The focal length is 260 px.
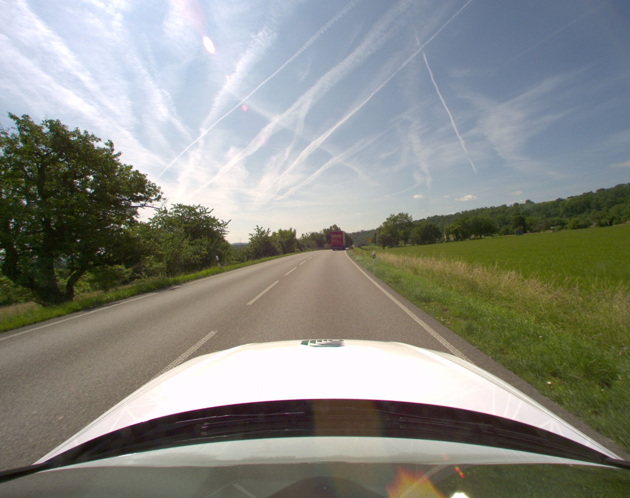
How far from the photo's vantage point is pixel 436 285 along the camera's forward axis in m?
8.56

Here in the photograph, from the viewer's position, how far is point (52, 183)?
10.9 metres

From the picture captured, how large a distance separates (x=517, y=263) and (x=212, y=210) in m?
30.1

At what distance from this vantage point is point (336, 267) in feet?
51.3

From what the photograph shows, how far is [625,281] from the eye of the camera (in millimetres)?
8748

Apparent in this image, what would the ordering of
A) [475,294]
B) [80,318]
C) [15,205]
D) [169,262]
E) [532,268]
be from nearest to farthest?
[80,318]
[475,294]
[15,205]
[532,268]
[169,262]

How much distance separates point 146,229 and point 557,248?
38727mm

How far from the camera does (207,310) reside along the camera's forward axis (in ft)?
20.0

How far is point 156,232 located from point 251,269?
829 inches

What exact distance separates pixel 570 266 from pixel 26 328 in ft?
61.4

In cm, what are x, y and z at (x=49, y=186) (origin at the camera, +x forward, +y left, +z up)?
(1087, 1096, 257)

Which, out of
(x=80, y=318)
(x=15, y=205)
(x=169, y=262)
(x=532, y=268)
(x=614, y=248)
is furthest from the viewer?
(x=169, y=262)

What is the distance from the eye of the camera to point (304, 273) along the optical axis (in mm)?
13098

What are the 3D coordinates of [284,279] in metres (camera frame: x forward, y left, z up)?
(10.93, 1.29, -1.25)

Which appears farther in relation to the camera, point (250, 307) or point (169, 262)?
point (169, 262)

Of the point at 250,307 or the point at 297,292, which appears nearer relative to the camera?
the point at 250,307

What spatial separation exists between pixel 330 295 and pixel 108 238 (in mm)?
11655

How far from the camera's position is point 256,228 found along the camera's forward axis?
3742 centimetres

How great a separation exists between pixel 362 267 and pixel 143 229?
25366 millimetres

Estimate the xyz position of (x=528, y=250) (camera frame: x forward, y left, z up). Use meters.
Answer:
(22.31, -18.38, -0.10)

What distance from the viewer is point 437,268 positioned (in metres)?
10.3

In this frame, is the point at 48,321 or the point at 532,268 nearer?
the point at 48,321

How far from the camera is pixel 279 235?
54366 mm
